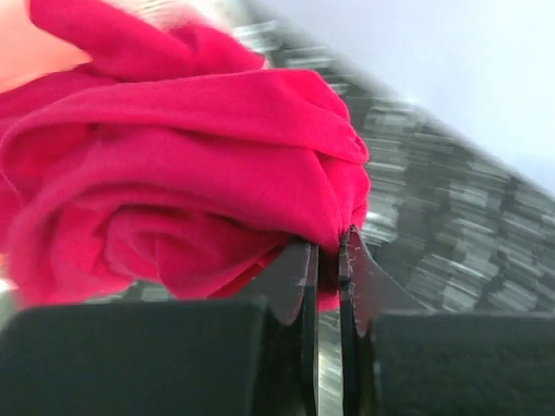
**Question:** Distance of the red cloth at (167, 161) from the gripper fingertips? Answer in a sentence.
**Answer:** I estimate 5.9 centimeters.

